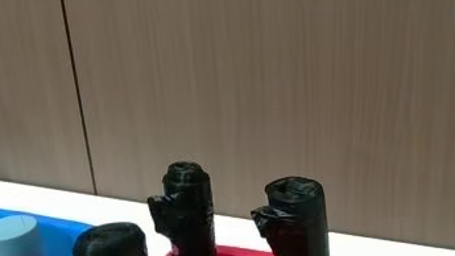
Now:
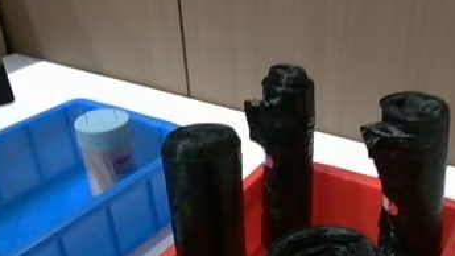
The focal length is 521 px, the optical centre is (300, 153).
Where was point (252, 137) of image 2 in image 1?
[157, 230]
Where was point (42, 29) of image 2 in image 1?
out of view
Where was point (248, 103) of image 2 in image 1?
[151, 199]
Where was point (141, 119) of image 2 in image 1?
[49, 222]
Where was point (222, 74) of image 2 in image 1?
[127, 170]
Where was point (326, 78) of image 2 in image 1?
[226, 166]
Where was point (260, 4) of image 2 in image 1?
[159, 104]
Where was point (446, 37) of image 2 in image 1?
[326, 122]
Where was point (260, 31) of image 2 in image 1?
[161, 128]
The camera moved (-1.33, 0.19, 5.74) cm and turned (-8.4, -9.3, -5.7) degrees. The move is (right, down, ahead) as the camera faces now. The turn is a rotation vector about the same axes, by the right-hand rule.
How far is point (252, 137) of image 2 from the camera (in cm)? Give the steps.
In image 1: (157, 230)
Lens distortion: small
Without the rotation = (157, 230) rotated by (8.4, 9.3, 5.7) degrees = (243, 142)
Parallax in x = 243 − 252 = -9 px, too small to triangulate
Estimated depth ≈ 40.3 cm
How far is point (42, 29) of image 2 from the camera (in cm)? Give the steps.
In image 1: out of view, so can't triangulate
Estimated depth ≈ 82.9 cm
